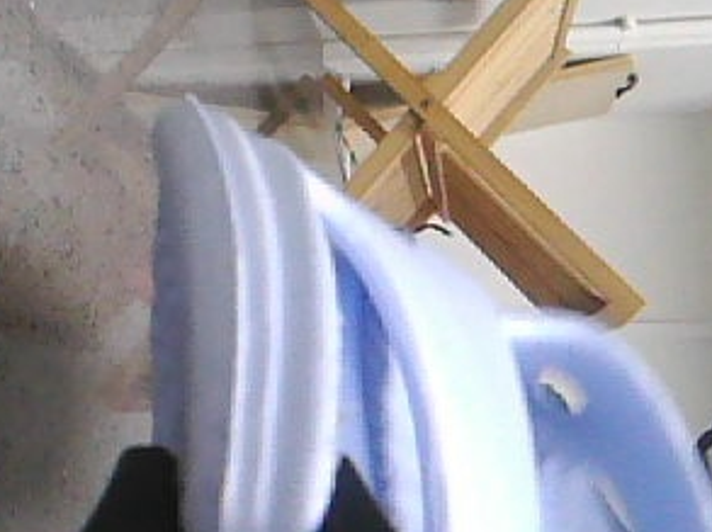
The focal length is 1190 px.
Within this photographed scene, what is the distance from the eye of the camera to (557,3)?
1082 mm

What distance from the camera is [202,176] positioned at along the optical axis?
0.382ft

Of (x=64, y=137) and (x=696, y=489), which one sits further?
(x=64, y=137)

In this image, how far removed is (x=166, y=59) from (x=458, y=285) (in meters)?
0.514

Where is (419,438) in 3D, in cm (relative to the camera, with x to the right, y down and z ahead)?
(0.8, 2.1, 14.9)

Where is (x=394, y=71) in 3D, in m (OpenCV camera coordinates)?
(0.029, -0.147, 0.904)

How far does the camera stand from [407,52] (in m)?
1.458

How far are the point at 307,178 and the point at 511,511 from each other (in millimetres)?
63

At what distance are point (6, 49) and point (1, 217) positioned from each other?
0.060 metres

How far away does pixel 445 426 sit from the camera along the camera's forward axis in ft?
0.495

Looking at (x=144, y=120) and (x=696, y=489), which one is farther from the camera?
(x=144, y=120)

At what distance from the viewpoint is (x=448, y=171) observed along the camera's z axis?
0.980 metres

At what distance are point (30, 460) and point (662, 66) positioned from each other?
130.6cm

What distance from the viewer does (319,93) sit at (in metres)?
1.385

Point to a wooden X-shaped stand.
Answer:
[460, 115]

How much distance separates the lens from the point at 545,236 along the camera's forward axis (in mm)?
893

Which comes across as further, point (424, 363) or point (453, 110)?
point (453, 110)

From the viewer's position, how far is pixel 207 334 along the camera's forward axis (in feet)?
0.337
